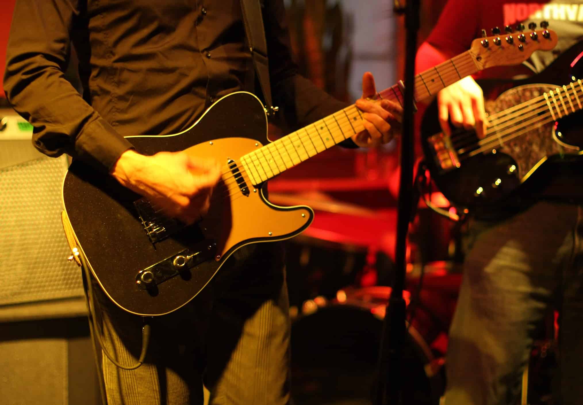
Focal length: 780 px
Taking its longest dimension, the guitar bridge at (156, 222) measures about 0.3 feet.
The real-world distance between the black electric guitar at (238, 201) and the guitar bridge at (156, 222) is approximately 0.5 feet.
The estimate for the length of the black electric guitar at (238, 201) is 3.0 feet.
